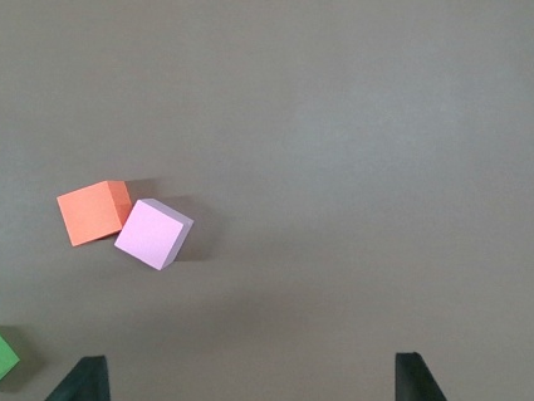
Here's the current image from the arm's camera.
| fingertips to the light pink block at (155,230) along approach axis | 0.379 m. |
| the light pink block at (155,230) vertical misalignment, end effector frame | 0.037 m down. |
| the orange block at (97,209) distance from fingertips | 0.437 m. |
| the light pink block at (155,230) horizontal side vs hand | Left. |
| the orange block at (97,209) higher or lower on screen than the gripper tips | Higher. |
